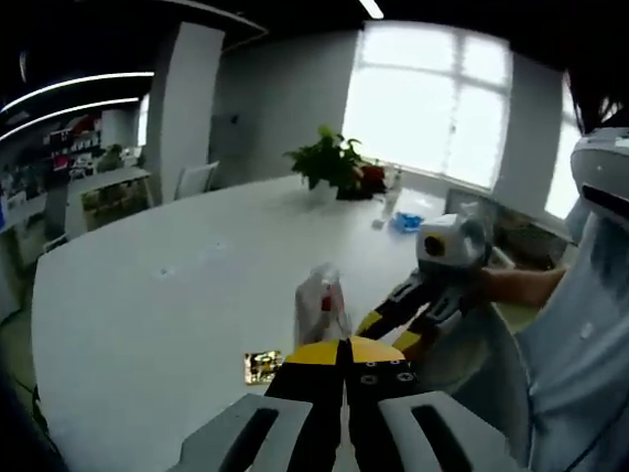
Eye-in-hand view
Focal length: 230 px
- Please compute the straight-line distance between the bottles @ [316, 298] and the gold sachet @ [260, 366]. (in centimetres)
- approx 16.8 centimetres
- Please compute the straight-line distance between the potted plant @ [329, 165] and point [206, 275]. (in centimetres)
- approx 76.0 centimetres
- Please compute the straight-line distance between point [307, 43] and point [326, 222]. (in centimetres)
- approx 254.2 centimetres
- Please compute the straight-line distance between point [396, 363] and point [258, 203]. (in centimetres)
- approx 105.9 centimetres
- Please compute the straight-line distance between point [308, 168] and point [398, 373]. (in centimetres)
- approx 107.6 centimetres
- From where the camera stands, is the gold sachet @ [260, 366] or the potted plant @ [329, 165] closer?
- Should be the gold sachet.
